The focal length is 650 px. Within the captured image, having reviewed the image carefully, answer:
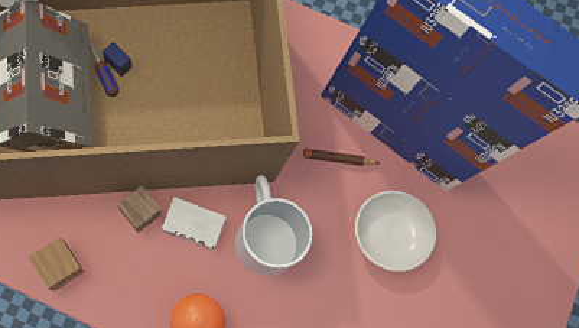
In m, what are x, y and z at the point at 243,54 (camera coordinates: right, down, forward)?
(-0.062, -0.146, 0.869)

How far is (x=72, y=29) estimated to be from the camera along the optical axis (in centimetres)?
77.3

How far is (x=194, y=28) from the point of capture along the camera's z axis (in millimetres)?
867

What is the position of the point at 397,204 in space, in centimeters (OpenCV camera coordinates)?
(13.1, 5.0, 84.1)

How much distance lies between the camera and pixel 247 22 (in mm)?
882

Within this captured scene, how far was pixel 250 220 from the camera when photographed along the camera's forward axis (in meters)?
0.809

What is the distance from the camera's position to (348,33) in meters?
0.906

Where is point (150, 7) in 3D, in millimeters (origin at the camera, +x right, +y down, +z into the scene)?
(-186, -210, 864)

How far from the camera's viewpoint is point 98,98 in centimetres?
81.7

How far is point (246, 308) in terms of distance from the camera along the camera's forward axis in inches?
30.81

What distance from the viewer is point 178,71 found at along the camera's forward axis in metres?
0.846

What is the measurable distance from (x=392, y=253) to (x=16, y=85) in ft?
1.610

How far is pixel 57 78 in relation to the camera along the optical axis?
0.732m
